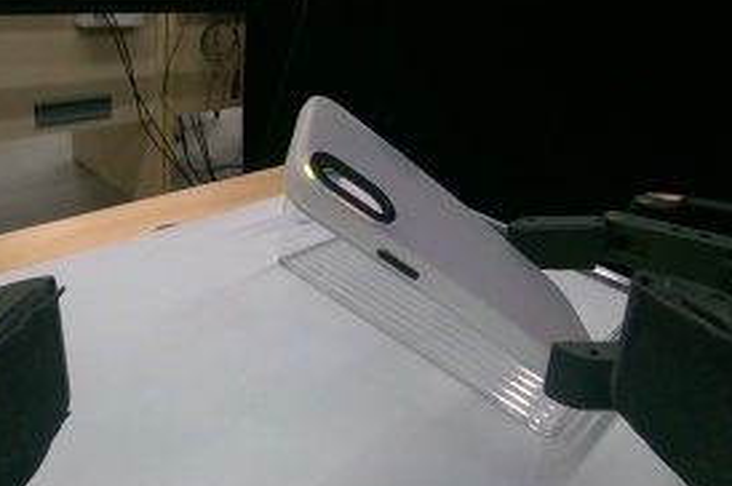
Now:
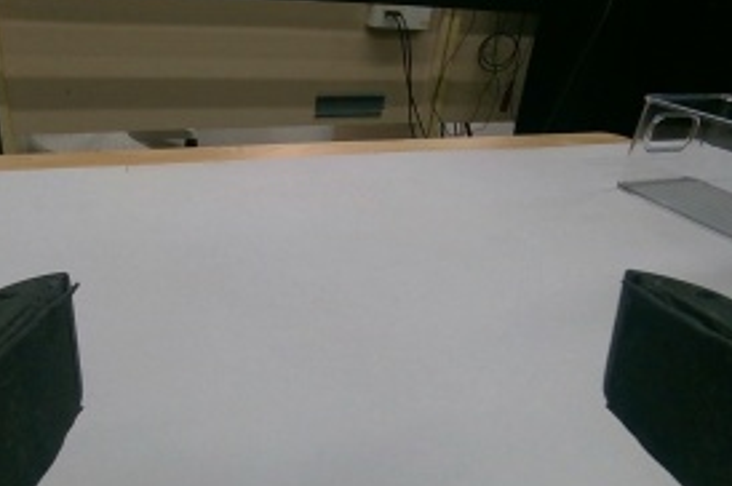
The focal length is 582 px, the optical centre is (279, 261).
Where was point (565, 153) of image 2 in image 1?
[239, 219]
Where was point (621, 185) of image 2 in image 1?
[281, 260]
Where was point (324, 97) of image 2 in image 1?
[43, 105]
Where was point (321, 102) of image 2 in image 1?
[41, 111]
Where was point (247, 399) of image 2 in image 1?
out of view
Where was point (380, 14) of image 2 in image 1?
[89, 15]
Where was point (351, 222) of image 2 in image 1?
out of view
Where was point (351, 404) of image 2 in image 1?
out of view
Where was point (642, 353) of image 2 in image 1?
on the gripper
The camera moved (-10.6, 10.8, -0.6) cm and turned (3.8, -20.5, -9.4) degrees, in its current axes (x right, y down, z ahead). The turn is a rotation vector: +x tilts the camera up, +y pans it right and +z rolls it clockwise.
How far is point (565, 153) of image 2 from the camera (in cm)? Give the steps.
Match in image 1: (239, 219)
Lens distortion: small
Corrected for the turn = (239, 219) rotated by (-3.8, 20.5, 9.4) degrees = (456, 268)
Parallax in y = 268 - 153 = 115 px
Pixels from centre = 268 - 261 = 7 px
Depth = (focal length * move down - pixels from centre * move ahead) / parallax = (582 * 10.8 - 7 * (-0.6)) / 115 = (6285.6 - (-4.2)) / 115 = 6289.8 / 115 = 54.7 cm
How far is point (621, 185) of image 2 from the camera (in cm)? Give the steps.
Match in image 1: (281, 260)
Lens distortion: small
Corrected for the turn = (281, 260) rotated by (-3.8, 20.5, 9.4) degrees = (495, 319)
Parallax in y = 319 - 185 = 134 px
Pixels from centre = 319 - 261 = 58 px
Depth = (focal length * move down - pixels from centre * move ahead) / parallax = (582 * 10.8 - 58 * (-0.6)) / 134 = (6285.6 - (-34.8)) / 134 = 6320.4 / 134 = 47.2 cm
